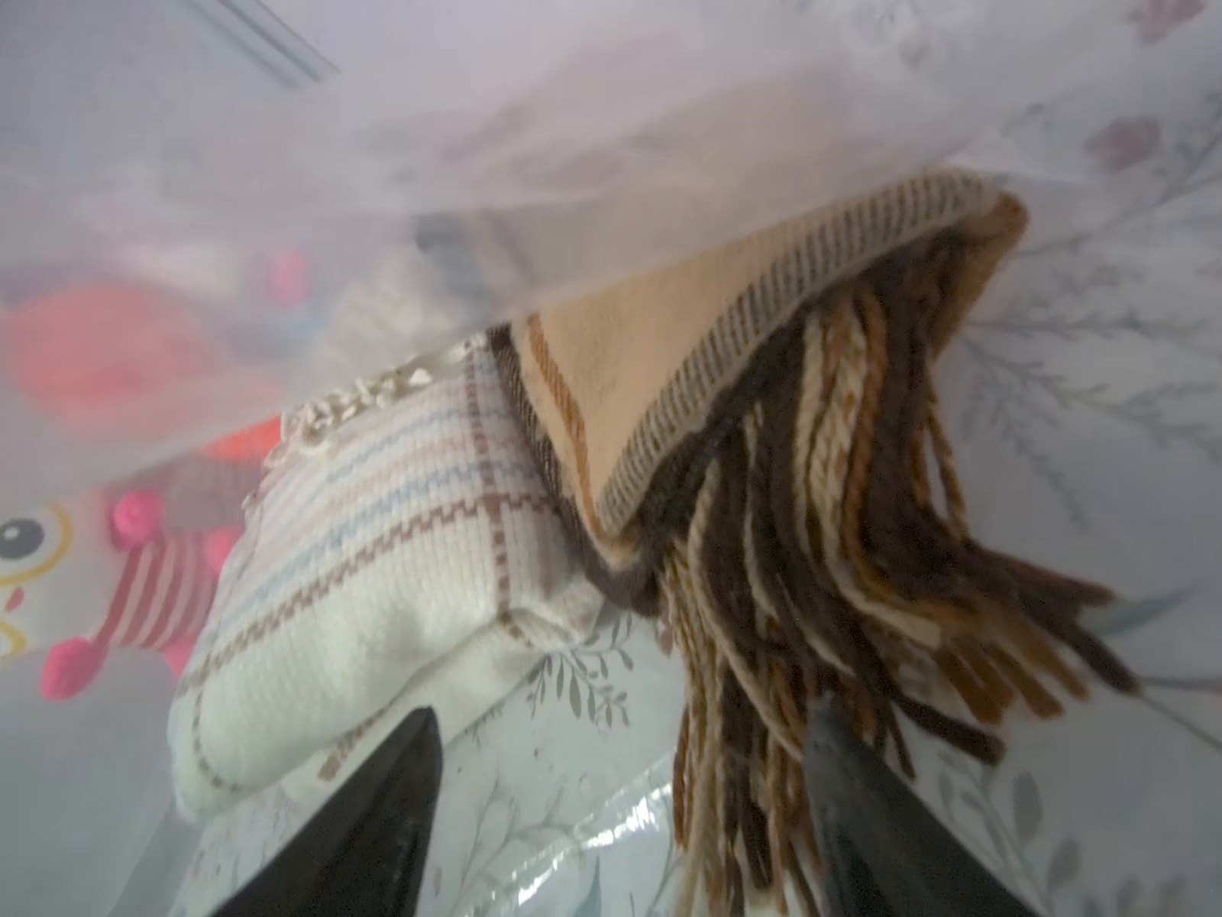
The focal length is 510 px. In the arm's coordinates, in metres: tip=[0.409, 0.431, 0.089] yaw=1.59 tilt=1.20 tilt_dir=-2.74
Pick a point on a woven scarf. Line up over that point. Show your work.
Woven scarf: at (723, 393)
Spot straight below the gripper: (737, 758)
Offset right in the picture ≈ 0.030 m (measured parallel to the ground, though from here the point appears left of the landing spot)
Offset up in the picture ≈ 0.059 m
Picture right, in the arm's axes = (cos(yaw), sin(yaw)) = (cos(1.59), sin(1.59)) = (-0.019, 1.000)
Picture up, in the arm's axes = (-sin(yaw), cos(yaw)) = (-1.000, -0.019)
Move = offset right * picture right + offset up * picture up = 0.030 * (-0.019, 1.000) + 0.059 * (-1.000, -0.019) = (-0.060, 0.029) m
Goal = tip + move = (0.409, 0.431) + (-0.060, 0.029) = (0.349, 0.460) m
Length of the move = sqrt((-0.060)^2 + 0.029^2) = 0.067 m
Lined up already (within 0.02 m)? 0.067 >= 0.02, so no
